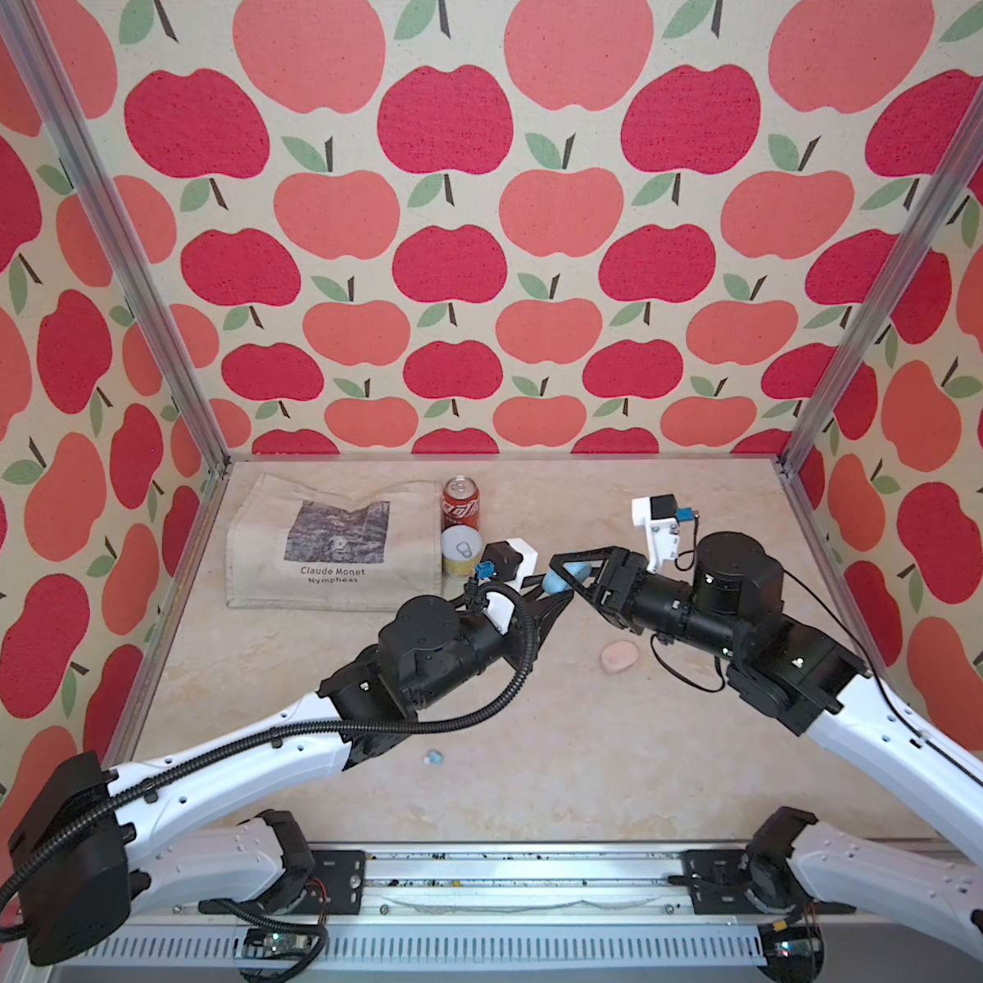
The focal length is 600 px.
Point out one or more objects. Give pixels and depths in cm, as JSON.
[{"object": "pink earbud charging case", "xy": [616, 657], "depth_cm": 92.8}, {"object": "beige Monet tote bag", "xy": [292, 544], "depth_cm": 99.3}, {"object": "red cola can", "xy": [462, 505], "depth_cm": 103.0}]
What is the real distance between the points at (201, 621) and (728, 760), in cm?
85.2
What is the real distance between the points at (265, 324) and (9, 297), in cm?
39.6
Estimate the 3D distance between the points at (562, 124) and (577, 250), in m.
0.186
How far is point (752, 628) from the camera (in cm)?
51.8
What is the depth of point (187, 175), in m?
0.871
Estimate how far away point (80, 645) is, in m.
0.847
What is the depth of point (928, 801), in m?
0.446
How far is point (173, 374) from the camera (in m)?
1.094
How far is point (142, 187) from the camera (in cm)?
88.1
